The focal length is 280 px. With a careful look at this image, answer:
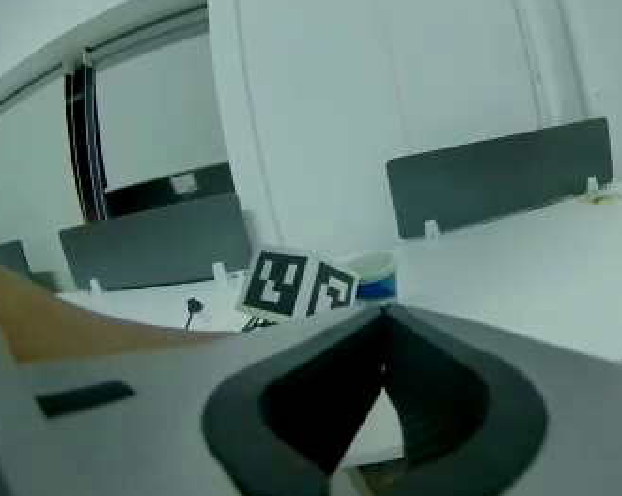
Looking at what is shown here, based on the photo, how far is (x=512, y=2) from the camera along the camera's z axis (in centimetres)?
58.3

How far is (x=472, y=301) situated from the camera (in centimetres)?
45.7

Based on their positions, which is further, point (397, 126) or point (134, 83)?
point (134, 83)

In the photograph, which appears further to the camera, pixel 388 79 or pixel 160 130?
pixel 160 130

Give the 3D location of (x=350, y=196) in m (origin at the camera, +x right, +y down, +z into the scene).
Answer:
(0.119, -0.159, 0.881)

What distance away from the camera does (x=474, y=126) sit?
30.00 inches

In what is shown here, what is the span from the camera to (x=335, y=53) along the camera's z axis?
74.8cm

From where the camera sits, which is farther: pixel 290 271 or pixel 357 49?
pixel 357 49

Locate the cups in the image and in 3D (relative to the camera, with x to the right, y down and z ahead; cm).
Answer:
[374,273], at (8.1, 3.5, 37.3)

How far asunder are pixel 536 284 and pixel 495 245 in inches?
8.25

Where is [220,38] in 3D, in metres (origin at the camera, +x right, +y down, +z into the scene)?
(-0.327, -0.634, 0.766)

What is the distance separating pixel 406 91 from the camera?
757mm

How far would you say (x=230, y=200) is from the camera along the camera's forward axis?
0.831 m

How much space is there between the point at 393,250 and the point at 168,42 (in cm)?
115.5

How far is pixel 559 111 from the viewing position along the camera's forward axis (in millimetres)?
607

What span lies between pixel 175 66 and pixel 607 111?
5.385ft

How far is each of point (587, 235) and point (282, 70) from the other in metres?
0.963

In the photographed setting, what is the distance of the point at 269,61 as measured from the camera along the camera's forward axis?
2.560ft
